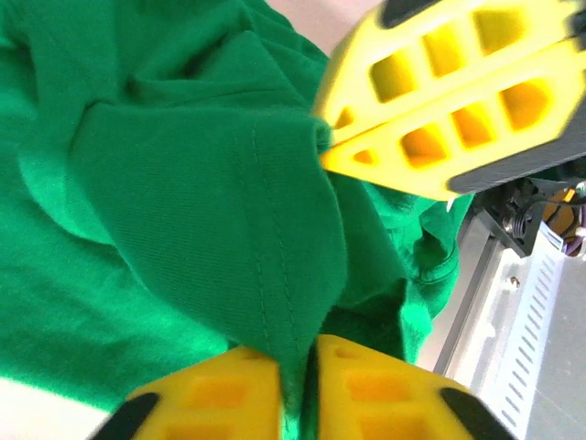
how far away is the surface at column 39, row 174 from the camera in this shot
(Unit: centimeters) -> 12.1
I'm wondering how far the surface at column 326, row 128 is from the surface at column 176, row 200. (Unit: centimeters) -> 4.2
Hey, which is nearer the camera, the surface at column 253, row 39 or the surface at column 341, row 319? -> surface at column 341, row 319
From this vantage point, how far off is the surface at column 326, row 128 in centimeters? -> 8.9
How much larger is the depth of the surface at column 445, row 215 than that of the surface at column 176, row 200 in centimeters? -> 16.6
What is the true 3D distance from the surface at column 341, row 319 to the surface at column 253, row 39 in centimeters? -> 14.7
